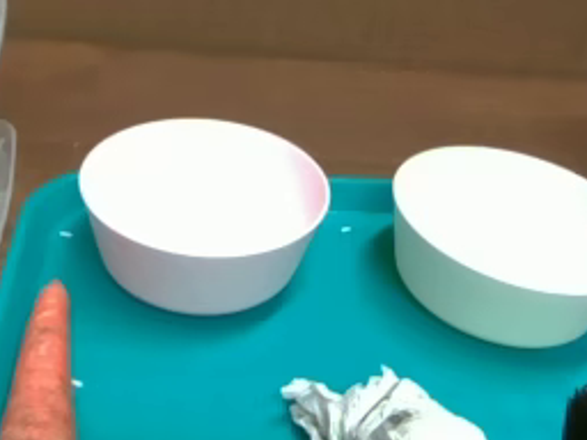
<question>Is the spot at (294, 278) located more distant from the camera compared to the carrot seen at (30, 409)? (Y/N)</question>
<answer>Y.</answer>
